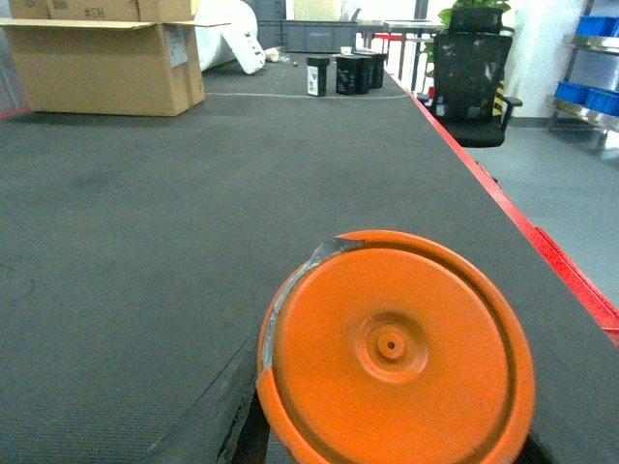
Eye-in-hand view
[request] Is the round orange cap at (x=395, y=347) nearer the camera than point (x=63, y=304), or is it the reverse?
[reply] the round orange cap at (x=395, y=347)
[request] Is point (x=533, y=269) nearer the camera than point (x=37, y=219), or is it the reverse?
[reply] point (x=533, y=269)
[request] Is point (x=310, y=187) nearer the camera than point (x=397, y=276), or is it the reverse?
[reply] point (x=397, y=276)
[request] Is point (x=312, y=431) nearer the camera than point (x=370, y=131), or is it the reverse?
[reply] point (x=312, y=431)
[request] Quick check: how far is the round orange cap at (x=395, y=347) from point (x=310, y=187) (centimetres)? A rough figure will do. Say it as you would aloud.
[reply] sixty-seven centimetres
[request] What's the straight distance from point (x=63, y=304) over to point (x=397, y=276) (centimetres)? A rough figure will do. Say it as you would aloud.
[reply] forty-seven centimetres
